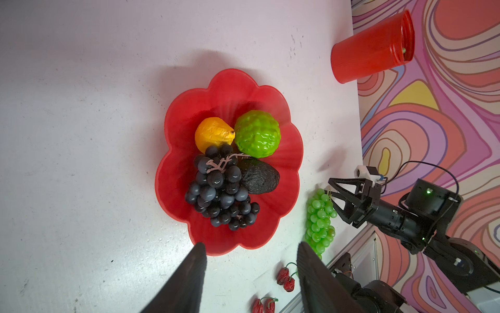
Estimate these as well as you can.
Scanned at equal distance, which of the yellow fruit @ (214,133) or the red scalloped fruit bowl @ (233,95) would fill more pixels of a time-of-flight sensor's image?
The red scalloped fruit bowl
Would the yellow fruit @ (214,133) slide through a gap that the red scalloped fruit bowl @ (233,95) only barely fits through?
Yes
